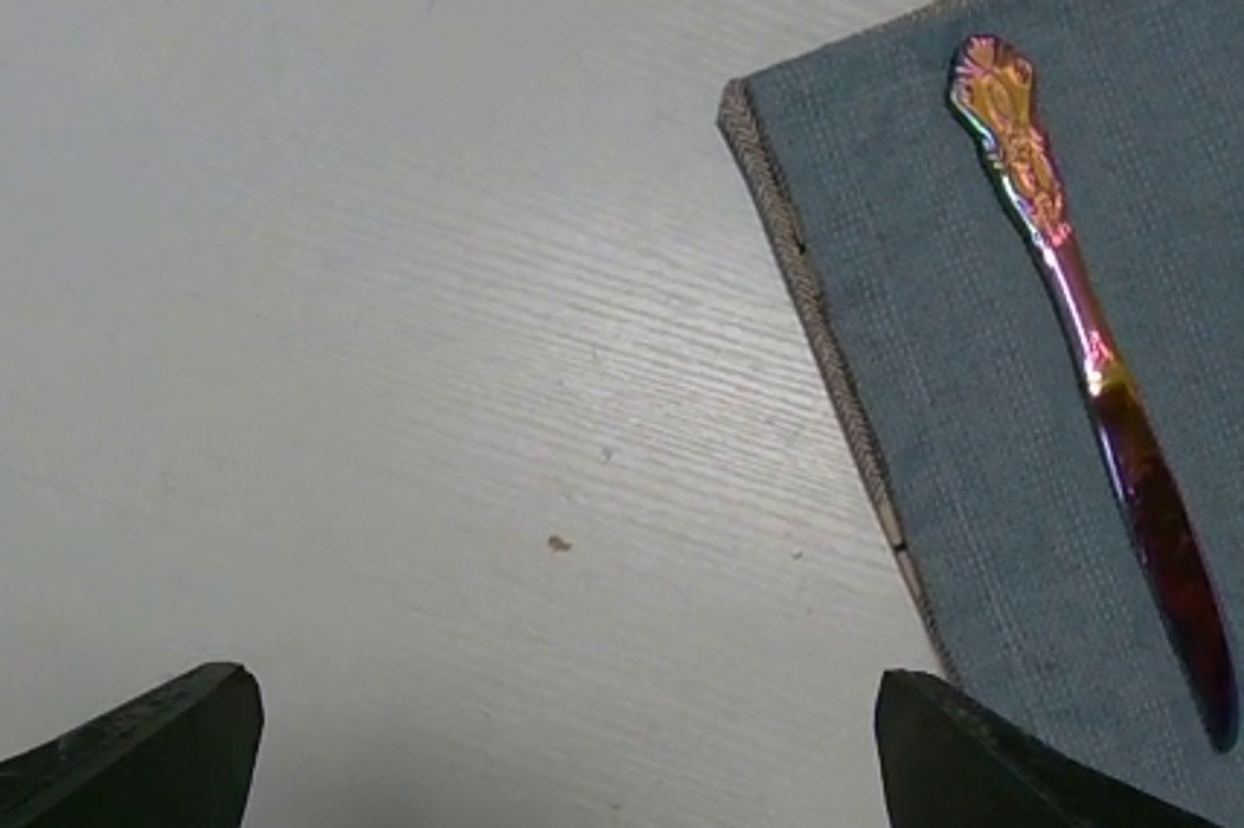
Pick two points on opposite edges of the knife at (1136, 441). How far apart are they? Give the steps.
Physical size ~ 20.8 cm
Opposite edges: (973, 40), (1234, 680)
Size in pixels = sqrt((1234 - 973)**2 + (680 - 40)**2) = 691 px
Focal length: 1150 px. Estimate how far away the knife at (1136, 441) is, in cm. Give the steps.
Depth = focal length * physical size / size in pixels = 1150 * 20.8 / 691 = 34.6 cm
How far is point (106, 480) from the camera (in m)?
0.336
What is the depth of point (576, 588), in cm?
33.9
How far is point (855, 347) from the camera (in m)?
0.339
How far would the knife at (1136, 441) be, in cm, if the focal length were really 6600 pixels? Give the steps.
Depth = focal length * physical size / size in pixels = 6600 * 20.8 / 691 = 198.7 cm
